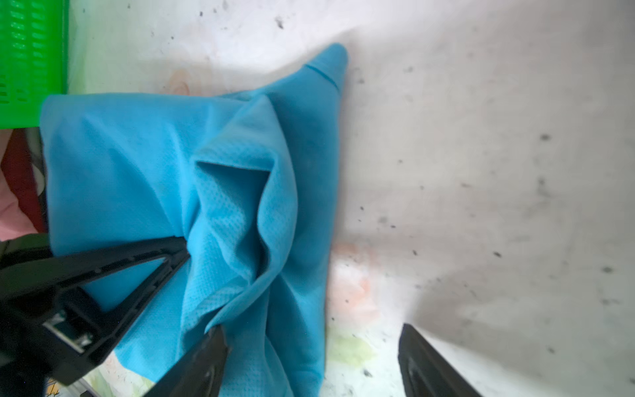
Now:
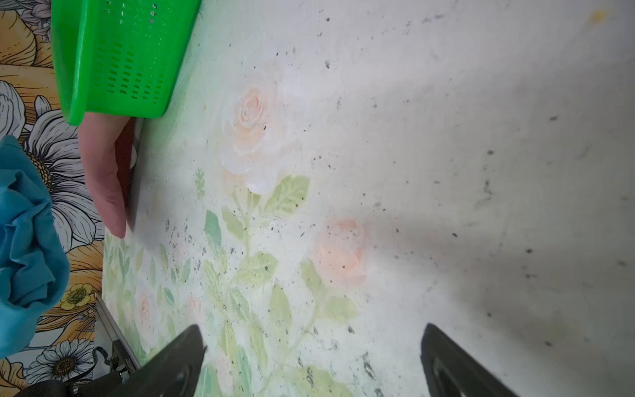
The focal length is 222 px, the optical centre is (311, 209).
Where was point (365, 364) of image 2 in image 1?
out of view
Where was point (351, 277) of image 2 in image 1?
[358, 312]
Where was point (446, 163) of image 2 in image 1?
[478, 159]
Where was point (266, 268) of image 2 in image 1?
hidden
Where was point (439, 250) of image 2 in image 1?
[475, 275]
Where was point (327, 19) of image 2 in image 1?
out of view
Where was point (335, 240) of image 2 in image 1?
[331, 268]
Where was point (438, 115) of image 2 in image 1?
[460, 89]
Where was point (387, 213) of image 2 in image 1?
[398, 231]
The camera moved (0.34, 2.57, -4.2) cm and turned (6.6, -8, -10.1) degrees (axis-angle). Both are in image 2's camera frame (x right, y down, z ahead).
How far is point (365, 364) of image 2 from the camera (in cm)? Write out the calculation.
Match in image 1: out of view, so can't triangulate
Depth: about 14.0 cm
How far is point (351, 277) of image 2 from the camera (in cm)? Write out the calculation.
Match in image 1: (358, 312)
Lens distortion: small, but non-square pixels can throw off triangulation
Depth: about 14.7 cm
